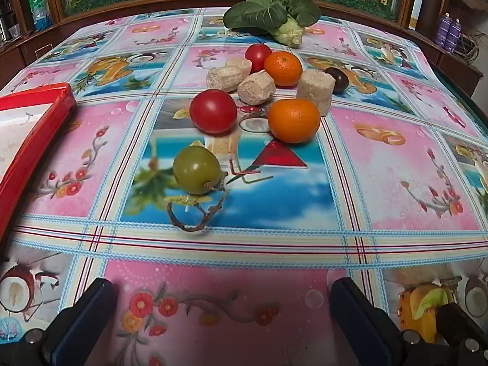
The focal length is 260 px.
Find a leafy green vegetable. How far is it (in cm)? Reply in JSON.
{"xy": [274, 16], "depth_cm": 27.1}
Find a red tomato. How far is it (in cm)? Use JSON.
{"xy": [213, 111], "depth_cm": 15.5}
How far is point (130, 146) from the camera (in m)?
0.17
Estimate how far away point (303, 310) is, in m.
0.10
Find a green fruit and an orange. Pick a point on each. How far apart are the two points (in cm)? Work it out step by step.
Green fruit: at (196, 169), depth: about 12.8 cm
Orange: at (293, 120), depth: about 14.6 cm
Gap in the image plane: about 6.6 cm
Depth gap = 14.6 - 12.8 = 1.8 cm
Straight-line distance = sqrt(gap in the image plane^2 + depth gap^2) = sqrt(6.6^2 + 1.8^2) = 6.8 cm
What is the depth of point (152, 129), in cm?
18.0
